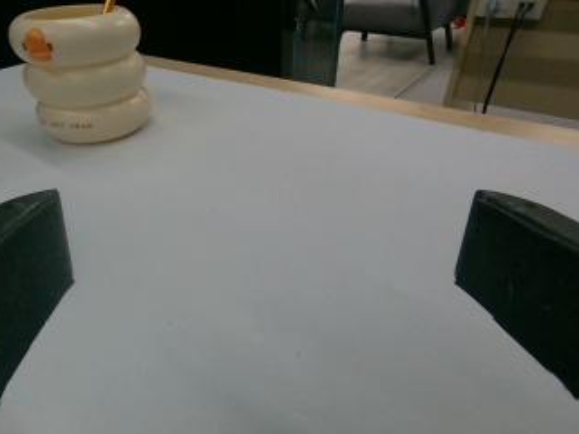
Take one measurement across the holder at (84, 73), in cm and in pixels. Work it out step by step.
True span ~ 9.8 cm
Edges: (24, 82), (144, 65)
Span in pixels = sqrt((144 - 24)**2 + (82 - 65)**2) = 121 px
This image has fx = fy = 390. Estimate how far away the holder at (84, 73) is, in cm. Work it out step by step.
Distance = focal length * true span / span in pixels = 390 * 9.8 / 121 = 31.6 cm
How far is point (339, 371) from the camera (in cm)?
15.8
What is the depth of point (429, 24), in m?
2.937
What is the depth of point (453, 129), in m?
0.345
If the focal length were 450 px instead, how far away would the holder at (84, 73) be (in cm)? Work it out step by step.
Distance = focal length * true span / span in pixels = 450 * 9.8 / 121 = 36.4 cm
